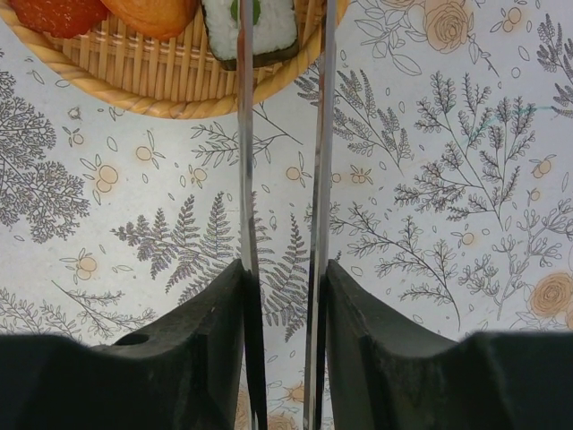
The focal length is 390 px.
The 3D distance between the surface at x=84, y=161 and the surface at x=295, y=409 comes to 23.5 centimeters.
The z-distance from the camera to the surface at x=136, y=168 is 22.5 centimeters.
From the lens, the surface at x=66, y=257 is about 23.6 centimeters away.
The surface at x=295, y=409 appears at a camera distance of 30.2 centimeters.
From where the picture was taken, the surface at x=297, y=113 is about 22.8 centimeters away.
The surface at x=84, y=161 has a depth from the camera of 22.0 centimeters.
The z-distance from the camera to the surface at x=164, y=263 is 24.7 centimeters.
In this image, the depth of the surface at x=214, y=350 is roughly 7.1 centimeters.
